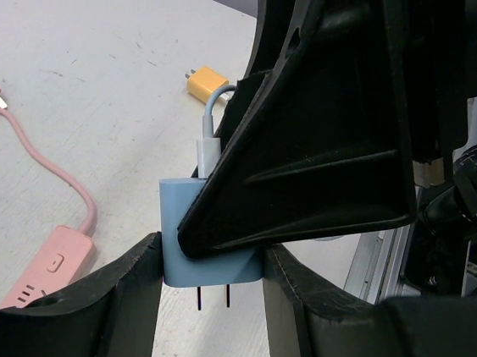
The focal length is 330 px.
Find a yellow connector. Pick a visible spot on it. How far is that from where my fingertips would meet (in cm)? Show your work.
Where the fingertips would meet: pixel (213, 243), depth ≈ 14.9 cm
Yellow connector: pixel (202, 80), depth ≈ 45.5 cm
Forward = object depth − fingertip depth = 45.5 − 14.9 = 30.6 cm
Right of the fingertips ≈ -2.6 cm
Down from the fingertips ≈ -18.9 cm
Distance = √(forward² + right² + down²) = √(30.6² + (-2.6)² + (-18.9)²) = 36.1 cm
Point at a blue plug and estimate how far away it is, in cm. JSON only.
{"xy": [241, 266], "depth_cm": 13.3}
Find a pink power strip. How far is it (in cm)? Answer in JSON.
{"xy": [61, 260], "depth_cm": 32.8}
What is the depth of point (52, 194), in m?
0.389
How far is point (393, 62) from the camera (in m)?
0.089
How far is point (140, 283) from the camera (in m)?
0.106
